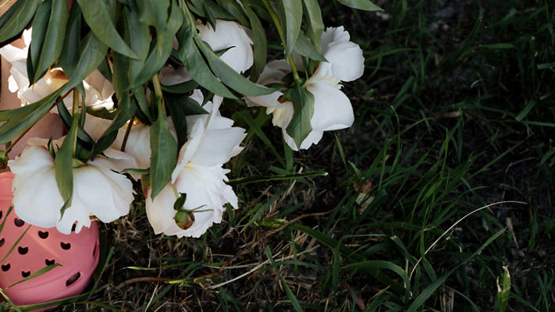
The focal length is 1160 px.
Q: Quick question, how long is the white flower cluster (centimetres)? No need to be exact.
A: 32
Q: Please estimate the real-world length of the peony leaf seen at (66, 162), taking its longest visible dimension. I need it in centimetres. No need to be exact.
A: 9
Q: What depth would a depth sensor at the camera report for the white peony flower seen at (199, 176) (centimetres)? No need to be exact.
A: 99
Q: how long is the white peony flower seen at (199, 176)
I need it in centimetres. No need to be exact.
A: 12
